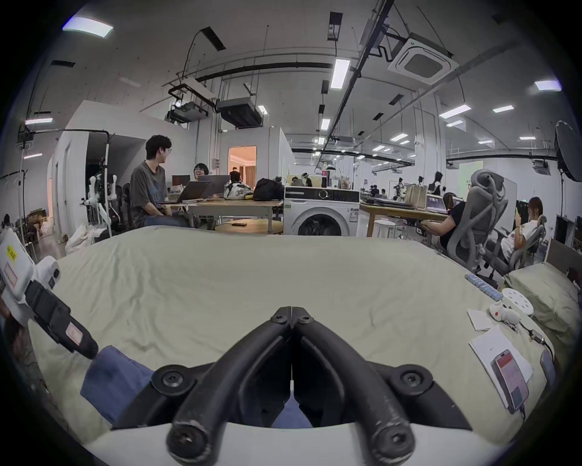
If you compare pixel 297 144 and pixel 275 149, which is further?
pixel 297 144

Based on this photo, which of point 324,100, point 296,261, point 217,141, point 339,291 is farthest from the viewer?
point 324,100

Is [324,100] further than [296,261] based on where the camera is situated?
Yes

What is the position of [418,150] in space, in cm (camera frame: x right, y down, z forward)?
(470.0, -302.4, 473.2)

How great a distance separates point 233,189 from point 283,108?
7.963 m

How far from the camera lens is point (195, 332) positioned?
0.262 meters

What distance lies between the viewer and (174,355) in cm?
20.0

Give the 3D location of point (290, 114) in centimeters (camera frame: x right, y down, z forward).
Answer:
(-0.7, -575.0, 708.0)

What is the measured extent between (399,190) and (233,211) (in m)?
6.103

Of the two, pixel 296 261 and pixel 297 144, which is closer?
pixel 296 261

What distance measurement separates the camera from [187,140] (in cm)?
479.5

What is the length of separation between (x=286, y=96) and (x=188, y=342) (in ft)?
27.805

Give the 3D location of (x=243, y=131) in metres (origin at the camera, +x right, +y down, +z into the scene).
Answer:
(-1.764, -3.779, 5.555)

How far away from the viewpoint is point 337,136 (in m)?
7.325

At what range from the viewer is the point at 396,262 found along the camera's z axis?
633mm

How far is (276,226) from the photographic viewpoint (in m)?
1.456

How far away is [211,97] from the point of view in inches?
134.87

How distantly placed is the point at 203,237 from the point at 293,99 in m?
8.210

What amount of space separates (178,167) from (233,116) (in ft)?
7.924

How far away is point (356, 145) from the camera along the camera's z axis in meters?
7.507

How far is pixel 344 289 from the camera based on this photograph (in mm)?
448

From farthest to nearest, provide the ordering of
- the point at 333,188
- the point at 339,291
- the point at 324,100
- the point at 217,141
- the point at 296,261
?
the point at 324,100, the point at 217,141, the point at 333,188, the point at 296,261, the point at 339,291

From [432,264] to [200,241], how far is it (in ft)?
3.700
